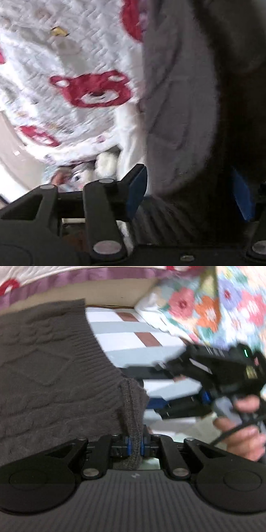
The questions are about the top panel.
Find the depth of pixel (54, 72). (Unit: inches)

around 28.5 in

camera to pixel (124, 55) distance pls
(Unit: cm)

around 66.8 cm

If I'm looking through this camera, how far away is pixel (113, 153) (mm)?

around 1133 mm

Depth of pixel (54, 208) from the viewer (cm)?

around 8.2 cm

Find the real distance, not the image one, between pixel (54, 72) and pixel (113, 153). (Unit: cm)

around 50.1 cm

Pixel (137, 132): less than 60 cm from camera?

no

